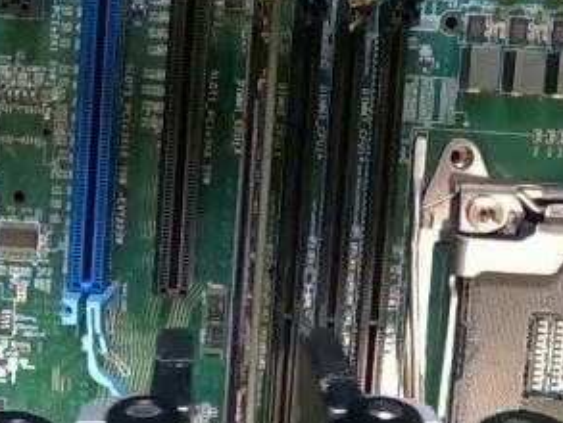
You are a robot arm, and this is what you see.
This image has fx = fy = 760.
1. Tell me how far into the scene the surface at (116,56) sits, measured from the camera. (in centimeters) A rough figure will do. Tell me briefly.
That's 17 cm.
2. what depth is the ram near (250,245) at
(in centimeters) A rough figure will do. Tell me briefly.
Estimated at 19 cm.
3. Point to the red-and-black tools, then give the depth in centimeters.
The camera can't see the red-and-black tools from here.
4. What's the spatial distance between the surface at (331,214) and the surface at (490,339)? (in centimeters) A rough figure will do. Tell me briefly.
Close to 5 cm.
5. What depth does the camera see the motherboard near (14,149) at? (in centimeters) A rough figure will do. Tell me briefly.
About 18 cm from the camera.
